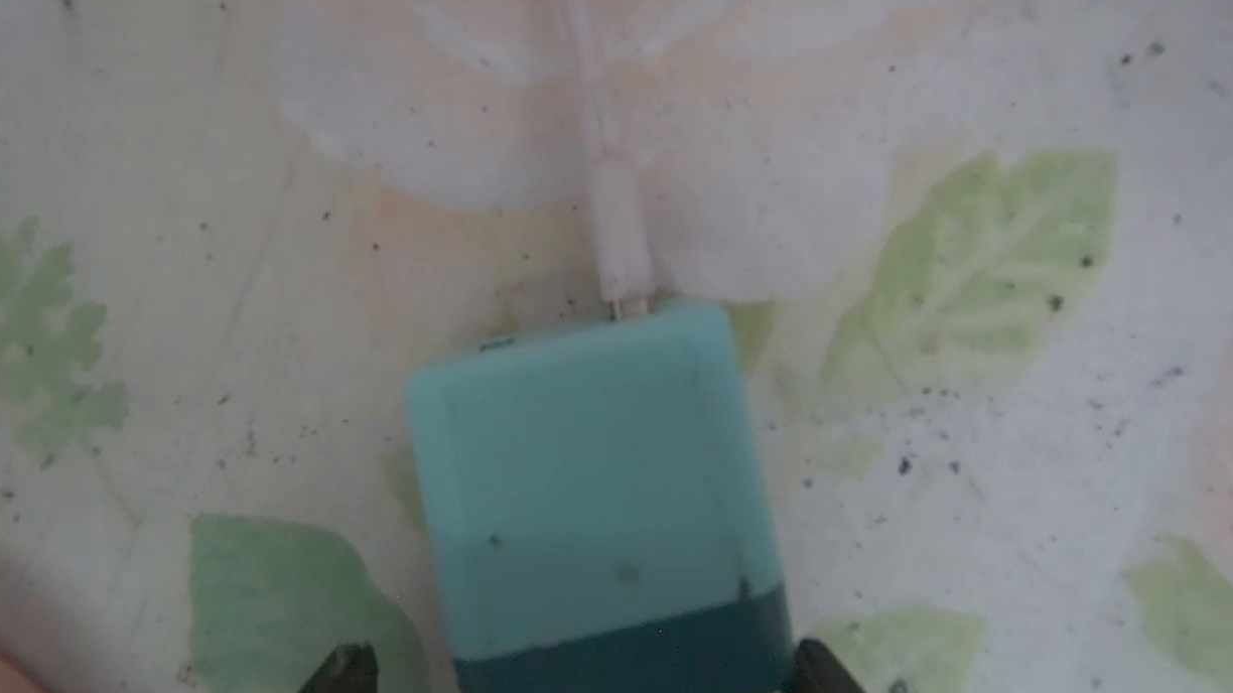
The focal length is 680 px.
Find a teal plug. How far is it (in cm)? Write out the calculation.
Pixel: (582, 437)
Edge pixels: (435, 559), (764, 491)
Span in pixels = √((764 − 435)² + (559 − 491)²) = 336 px
Physical span ≈ 3.9 cm
Depth = focal length × physical span ÷ span in pixels = 680 × 3.9 ÷ 336 = 7.9 cm
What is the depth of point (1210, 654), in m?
0.108
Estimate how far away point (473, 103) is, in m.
0.102
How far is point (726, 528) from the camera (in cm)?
7.9
